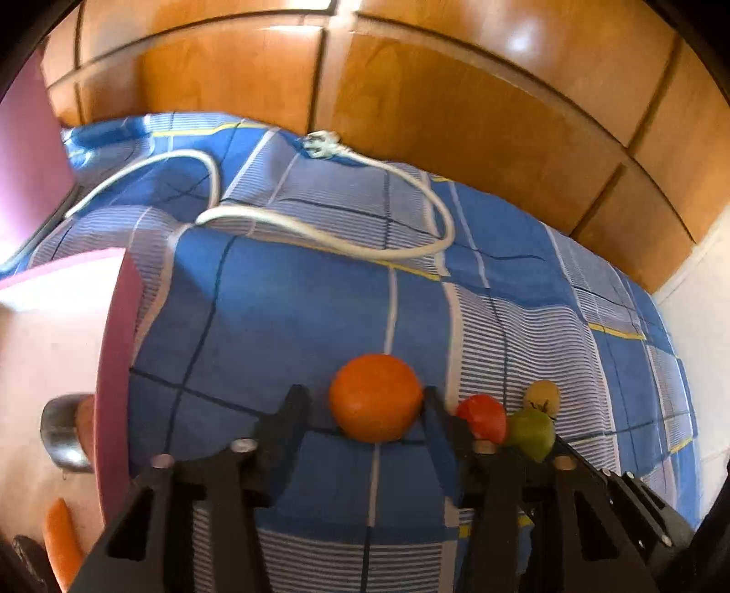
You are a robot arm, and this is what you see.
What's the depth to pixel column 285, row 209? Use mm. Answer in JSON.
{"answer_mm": 180}
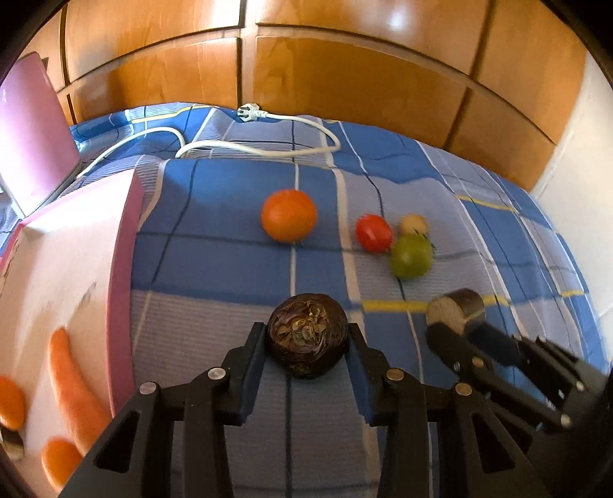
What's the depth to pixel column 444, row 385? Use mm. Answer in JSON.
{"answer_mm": 114}
